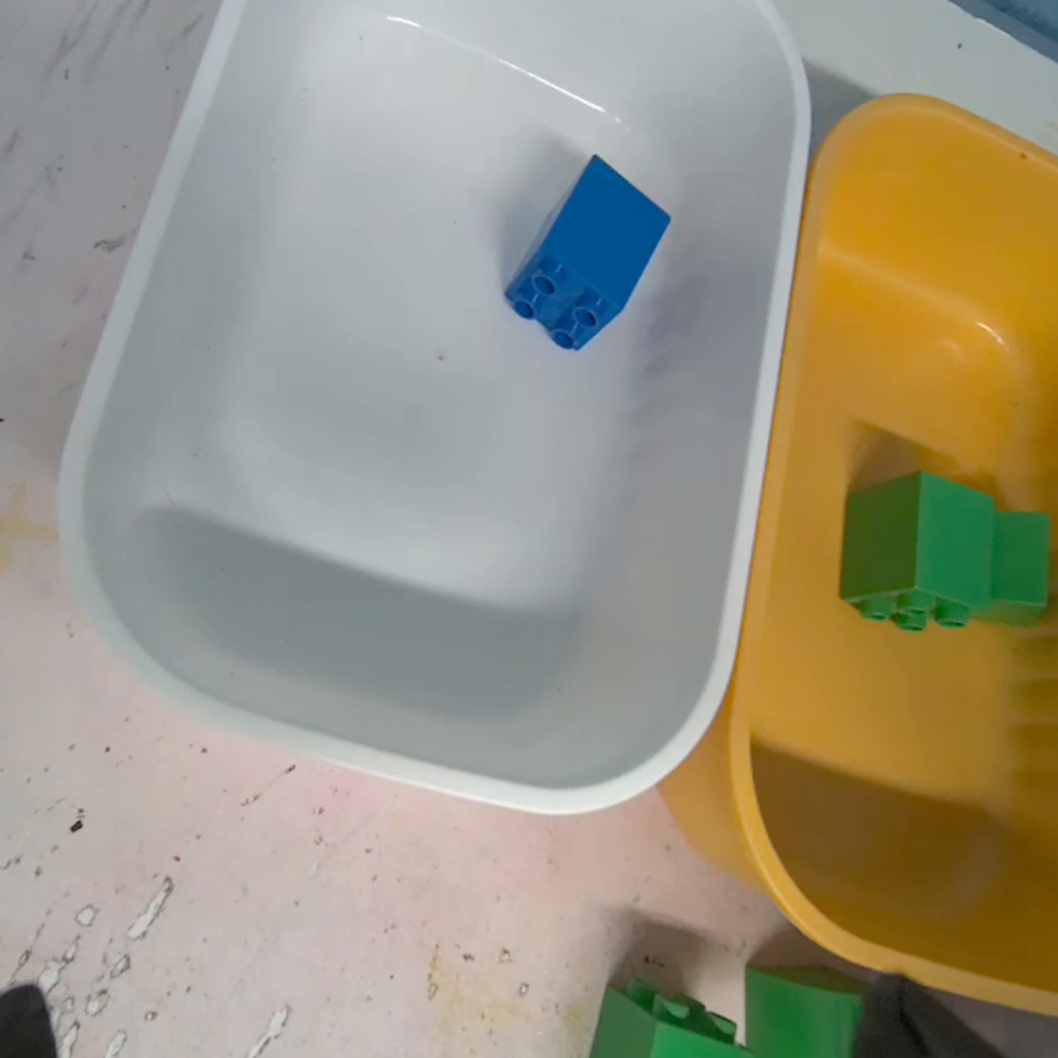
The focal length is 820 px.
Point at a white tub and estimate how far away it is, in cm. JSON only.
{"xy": [327, 525], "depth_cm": 24.6}
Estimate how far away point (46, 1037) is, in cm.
8.8
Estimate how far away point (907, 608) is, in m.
0.27
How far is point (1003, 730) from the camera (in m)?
0.29
